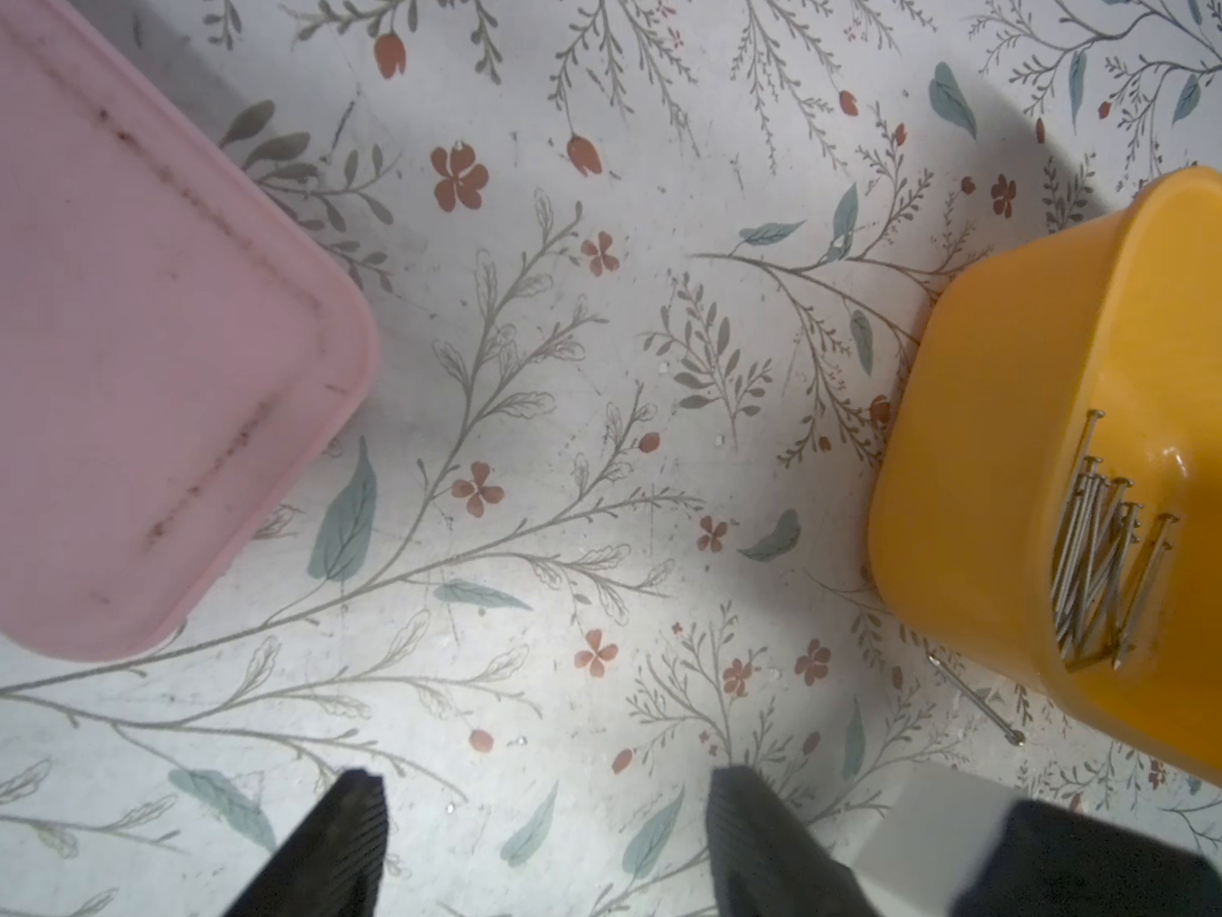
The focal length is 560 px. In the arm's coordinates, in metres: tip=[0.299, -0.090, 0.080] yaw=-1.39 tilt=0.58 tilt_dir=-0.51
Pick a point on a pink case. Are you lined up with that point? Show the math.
Pink case: at (63, 351)
Going straight down, the gripper lands at: (448, 664)
Gap right in the picture ≈ -0.075 m
Gap up in the picture ≈ 0.072 m
Picture right, in the arm's axes = (cos(yaw), sin(yaw)) = (cos(-1.39), sin(-1.39)) = (0.180, -0.984)
Picture up, in the arm's axes = (-sin(yaw), cos(yaw)) = (0.984, 0.180)
Move = gap right * picture right + gap up * picture up = -0.075 * (0.180, -0.984) + 0.072 * (0.984, 0.180) = (0.057, 0.087) m
Goal = tip + move = (0.299, -0.090) + (0.057, 0.087) = (0.356, -0.003) m
Distance to move = sqrt(0.057^2 + 0.087^2) = 0.104 m
Lined up (within 0.02 m)? 0.104 >= 0.02, so no
